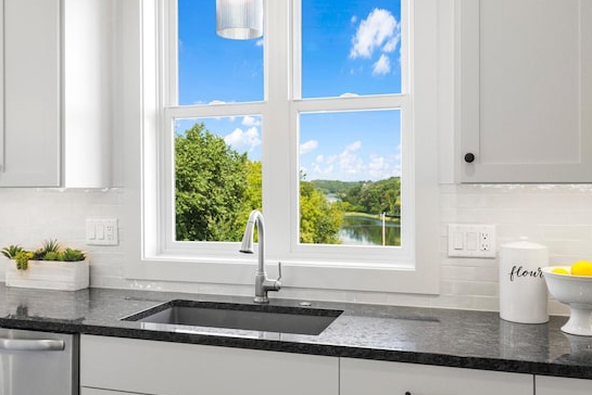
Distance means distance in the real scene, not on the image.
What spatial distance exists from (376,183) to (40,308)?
1.42 metres

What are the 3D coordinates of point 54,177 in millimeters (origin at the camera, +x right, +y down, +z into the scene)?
(-968, -81, 2299)

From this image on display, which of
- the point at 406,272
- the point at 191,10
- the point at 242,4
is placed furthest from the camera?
the point at 191,10

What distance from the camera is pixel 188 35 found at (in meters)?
2.72

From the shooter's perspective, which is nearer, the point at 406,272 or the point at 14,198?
the point at 406,272

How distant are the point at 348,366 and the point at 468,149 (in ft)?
2.64

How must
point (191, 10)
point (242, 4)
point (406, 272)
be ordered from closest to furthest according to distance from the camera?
point (242, 4)
point (406, 272)
point (191, 10)

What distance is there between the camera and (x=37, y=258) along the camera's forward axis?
2.64 metres

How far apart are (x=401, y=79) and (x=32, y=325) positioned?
5.58 ft

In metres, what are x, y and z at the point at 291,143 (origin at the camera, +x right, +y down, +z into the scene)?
(-0.02, -0.23, 2.49)

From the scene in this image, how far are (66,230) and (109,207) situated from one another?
0.84ft

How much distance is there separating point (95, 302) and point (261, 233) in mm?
730

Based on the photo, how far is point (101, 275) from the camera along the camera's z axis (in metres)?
2.68

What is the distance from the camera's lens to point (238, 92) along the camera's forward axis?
2617 mm

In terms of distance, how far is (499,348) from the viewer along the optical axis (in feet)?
5.45

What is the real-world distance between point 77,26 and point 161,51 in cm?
42

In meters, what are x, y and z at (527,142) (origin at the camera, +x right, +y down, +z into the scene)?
(0.74, -0.18, 1.85)

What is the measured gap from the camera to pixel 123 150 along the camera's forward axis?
8.50 ft

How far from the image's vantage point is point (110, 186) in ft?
8.51

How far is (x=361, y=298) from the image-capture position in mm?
2322

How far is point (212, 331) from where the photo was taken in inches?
73.4

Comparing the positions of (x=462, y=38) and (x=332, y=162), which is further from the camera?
(x=332, y=162)

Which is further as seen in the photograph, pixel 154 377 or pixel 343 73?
pixel 343 73
